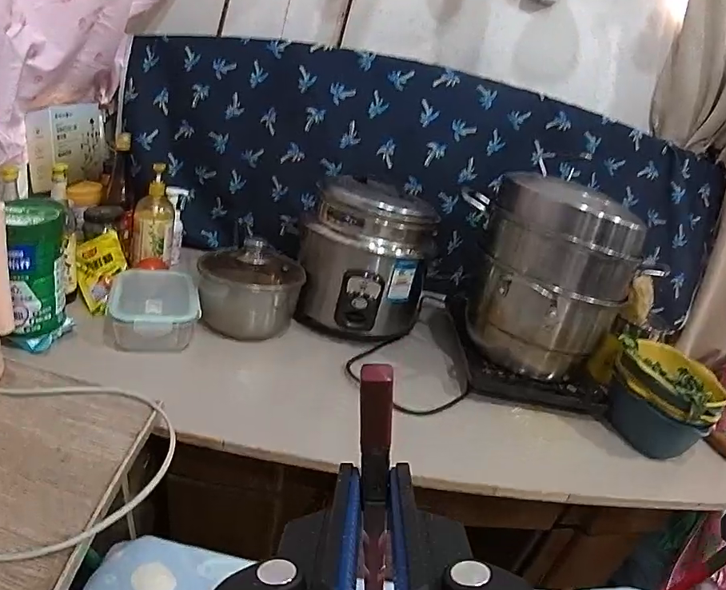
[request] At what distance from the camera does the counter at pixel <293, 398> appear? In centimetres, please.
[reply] It's 69.1 cm away.
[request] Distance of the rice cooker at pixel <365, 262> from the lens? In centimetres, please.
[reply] Somewhere near 82.2 cm.
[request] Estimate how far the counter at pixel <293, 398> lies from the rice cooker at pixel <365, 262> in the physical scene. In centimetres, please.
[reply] Close to 26.2 cm.
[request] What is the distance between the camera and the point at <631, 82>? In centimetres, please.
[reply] Somewhere near 105.7 cm.
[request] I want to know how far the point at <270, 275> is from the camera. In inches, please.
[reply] Approximately 31.7 in.
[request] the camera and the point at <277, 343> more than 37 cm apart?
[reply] Yes.
